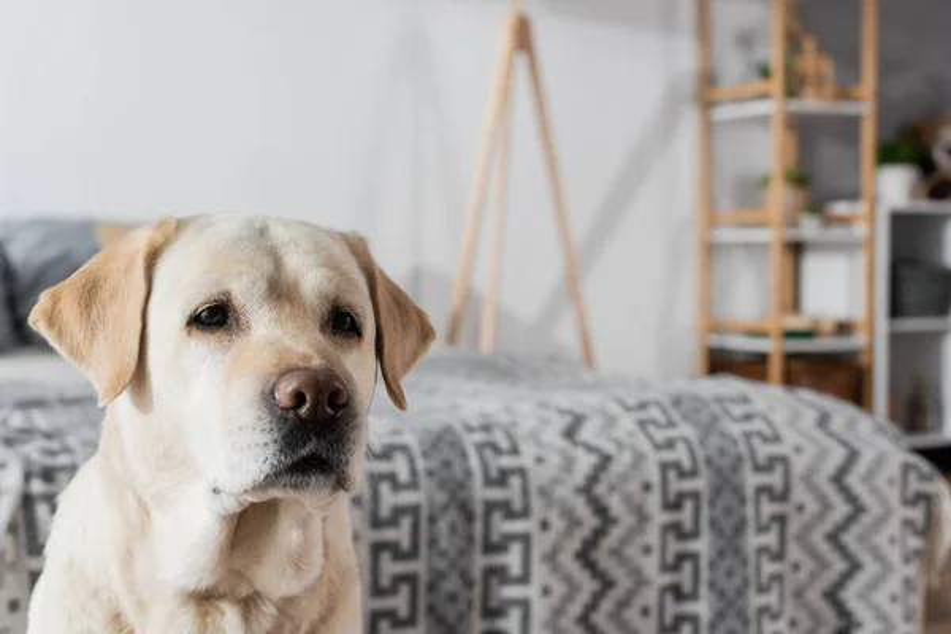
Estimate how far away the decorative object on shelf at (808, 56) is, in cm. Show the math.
Edges: (794, 14), (797, 97)
Real size ≈ 30.9 cm
Size in the image = √((797 - 794)² + (97 - 14)²) = 83 px
Focal length ≈ 1150 px
Distance from the camera = focal length × real size / size in the image = 1150 × 30.9 / 83 = 428.1 cm
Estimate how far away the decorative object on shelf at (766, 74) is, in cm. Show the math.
Edges: (756, 75), (797, 75)
Real size ≈ 14.9 cm
Size in the image = 797 - 756 = 41 px
Distance from the camera = focal length × real size / size in the image = 1150 × 14.9 / 41 = 417.9 cm
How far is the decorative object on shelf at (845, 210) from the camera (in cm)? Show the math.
Edges: (822, 212), (863, 211)
Real size ≈ 15.7 cm
Size in the image = √((863 - 822)² + (212 - 211)²) = 41 px
Distance from the camera = focal length × real size / size in the image = 1150 × 15.7 / 41 = 440.4 cm
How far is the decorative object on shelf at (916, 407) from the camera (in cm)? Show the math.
Edges: (916, 375), (916, 433)
Real size ≈ 23.2 cm
Size in the image = 433 - 375 = 58 px
Distance from the camera = focal length × real size / size in the image = 1150 × 23.2 / 58 = 460.0 cm
